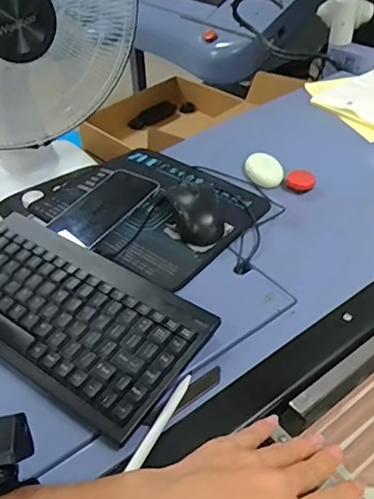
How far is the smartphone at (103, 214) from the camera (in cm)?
62.1
